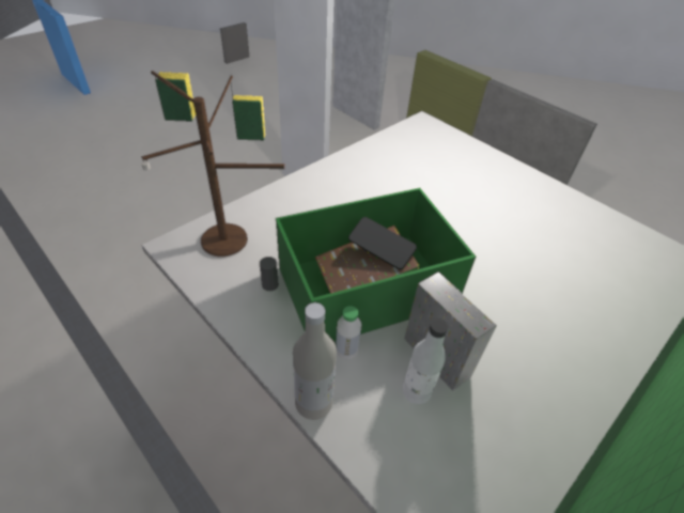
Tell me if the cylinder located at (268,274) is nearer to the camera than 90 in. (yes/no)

yes

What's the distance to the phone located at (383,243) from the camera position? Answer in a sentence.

The z-distance from the camera to the phone located at (383,243) is 42.7 in.

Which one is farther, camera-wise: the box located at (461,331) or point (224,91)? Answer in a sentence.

From the camera's viewpoint, the farther of the box located at (461,331) and point (224,91) is point (224,91).

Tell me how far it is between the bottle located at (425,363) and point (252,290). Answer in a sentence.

The distance separating the bottle located at (425,363) and point (252,290) is roughly 19.0 in.

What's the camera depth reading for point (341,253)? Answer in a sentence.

From where the picture was taken, point (341,253) is about 44.4 in away.

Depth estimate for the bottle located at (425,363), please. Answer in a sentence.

The estimated depth of the bottle located at (425,363) from the camera is 32.7 in.

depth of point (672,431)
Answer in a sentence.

The range from the camera to point (672,431) is 23.8 in.

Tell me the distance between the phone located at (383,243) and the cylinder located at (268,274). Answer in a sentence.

The Euclidean distance from the phone located at (383,243) to the cylinder located at (268,274) measures 11.0 in.

